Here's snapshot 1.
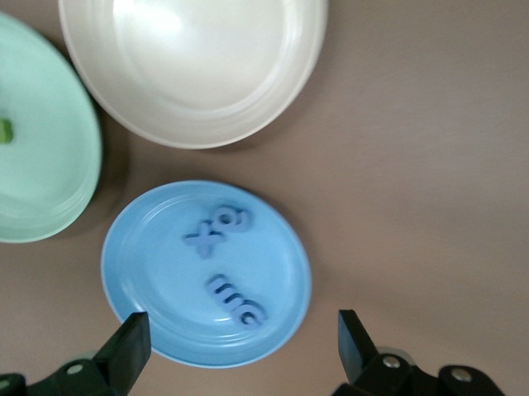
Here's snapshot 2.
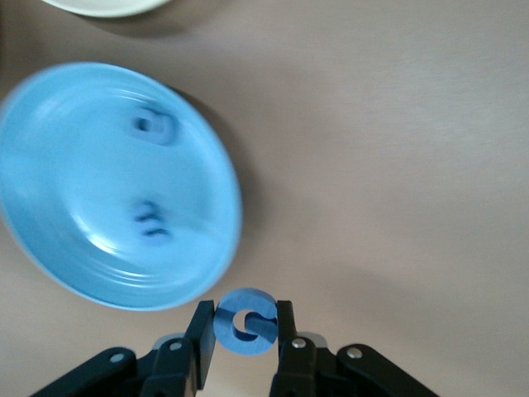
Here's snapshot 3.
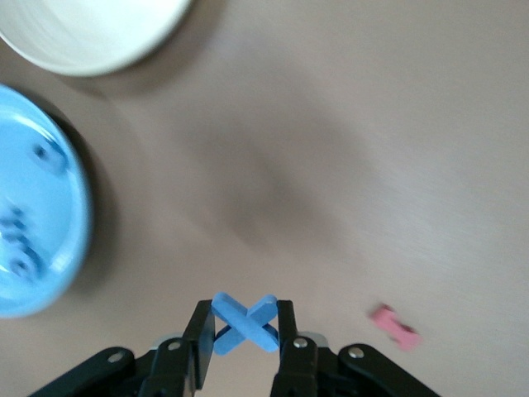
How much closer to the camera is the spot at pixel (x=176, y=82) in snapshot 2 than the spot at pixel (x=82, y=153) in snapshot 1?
5.0 cm
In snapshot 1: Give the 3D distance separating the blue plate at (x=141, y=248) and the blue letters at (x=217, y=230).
7.7 cm
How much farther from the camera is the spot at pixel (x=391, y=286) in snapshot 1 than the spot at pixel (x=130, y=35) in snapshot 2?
8.9 cm
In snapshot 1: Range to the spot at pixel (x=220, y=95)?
26.6 cm
